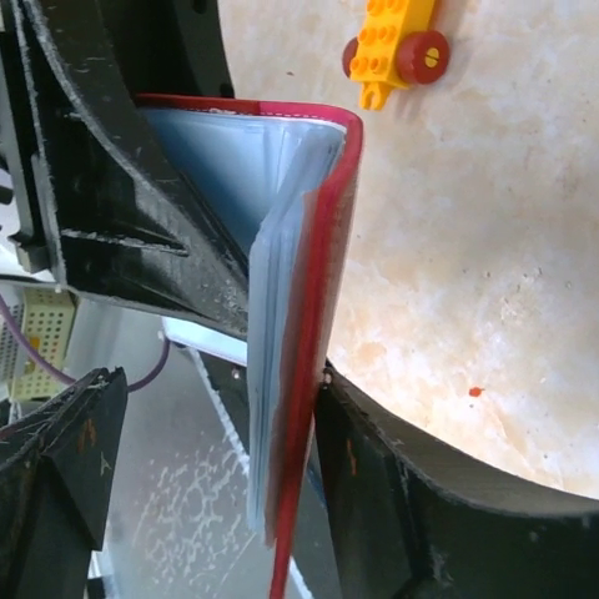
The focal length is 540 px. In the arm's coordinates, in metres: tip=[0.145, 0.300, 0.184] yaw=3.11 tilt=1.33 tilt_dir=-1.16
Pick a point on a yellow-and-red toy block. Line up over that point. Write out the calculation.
Yellow-and-red toy block: pixel (392, 38)
Spot straight below the gripper: (556, 391)
Error right in the picture ≈ -0.043 m
Error up in the picture ≈ 0.191 m
Picture right, in the arm's axes = (cos(yaw), sin(yaw)) = (cos(3.11), sin(3.11)) = (-1.000, 0.032)
Picture up, in the arm's axes = (-sin(yaw), cos(yaw)) = (-0.032, -1.000)
Move = error right × picture right + error up × picture up = -0.043 × (-1.000, 0.032) + 0.191 × (-0.032, -1.000) = (0.037, -0.192) m
Goal = tip + move = (0.145, 0.300) + (0.037, -0.192) = (0.182, 0.108) m
Distance to move = √(0.037² + (-0.192)²) = 0.196 m
Lined up before the move (within 0.02 m)? 0.196 ≥ 0.02, so no
